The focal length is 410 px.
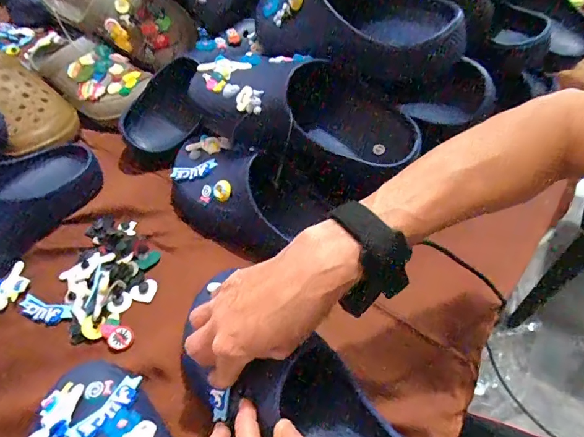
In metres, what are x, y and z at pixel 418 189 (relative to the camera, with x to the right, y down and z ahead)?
(0.088, -0.020, 0.285)

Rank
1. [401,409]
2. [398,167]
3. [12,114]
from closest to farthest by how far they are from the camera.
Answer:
[401,409], [398,167], [12,114]

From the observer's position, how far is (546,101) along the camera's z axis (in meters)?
0.30

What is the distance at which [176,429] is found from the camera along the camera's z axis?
0.37m

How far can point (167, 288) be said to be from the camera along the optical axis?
472mm

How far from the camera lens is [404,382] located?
400 mm

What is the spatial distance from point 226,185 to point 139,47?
34.1cm

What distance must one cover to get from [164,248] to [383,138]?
0.946 ft

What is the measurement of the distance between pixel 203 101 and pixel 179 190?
0.12m

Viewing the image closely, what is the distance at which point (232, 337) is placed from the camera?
0.29 m

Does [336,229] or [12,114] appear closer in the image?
[336,229]

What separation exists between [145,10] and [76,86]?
0.16 m

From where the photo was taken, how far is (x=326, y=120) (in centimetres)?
45.8

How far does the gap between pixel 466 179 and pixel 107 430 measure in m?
0.32

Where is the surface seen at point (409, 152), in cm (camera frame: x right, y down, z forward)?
(12.7, -7.1, 44.1)

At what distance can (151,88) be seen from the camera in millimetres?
550

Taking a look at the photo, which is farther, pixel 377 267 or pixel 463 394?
pixel 463 394

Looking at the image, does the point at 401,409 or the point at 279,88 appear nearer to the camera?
the point at 401,409

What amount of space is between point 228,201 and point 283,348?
0.732 ft

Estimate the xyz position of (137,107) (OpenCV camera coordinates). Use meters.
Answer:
(-0.207, -0.149, 0.555)

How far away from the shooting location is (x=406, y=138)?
45.0 centimetres

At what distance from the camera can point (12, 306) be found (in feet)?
1.50

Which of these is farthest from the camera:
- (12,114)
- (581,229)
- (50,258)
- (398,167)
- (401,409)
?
(581,229)
